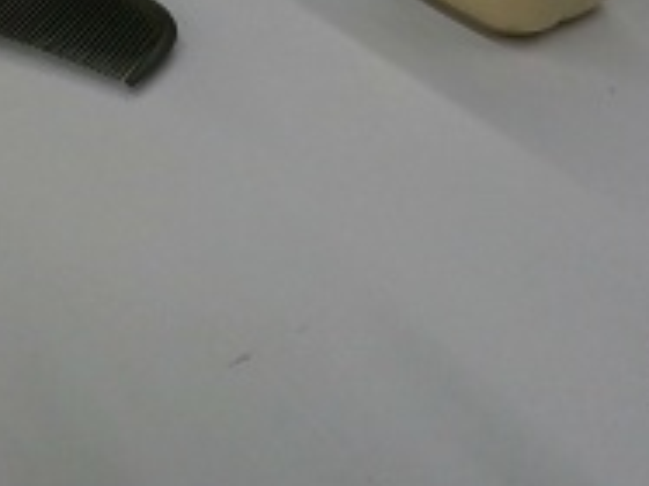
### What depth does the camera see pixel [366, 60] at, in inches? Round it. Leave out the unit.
12

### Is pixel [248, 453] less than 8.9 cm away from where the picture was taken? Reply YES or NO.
NO

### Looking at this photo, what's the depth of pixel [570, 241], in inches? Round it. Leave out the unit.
9

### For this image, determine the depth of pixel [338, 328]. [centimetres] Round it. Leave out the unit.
20

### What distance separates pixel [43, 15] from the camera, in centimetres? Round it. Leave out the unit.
28

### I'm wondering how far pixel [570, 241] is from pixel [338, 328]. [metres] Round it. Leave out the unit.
0.08

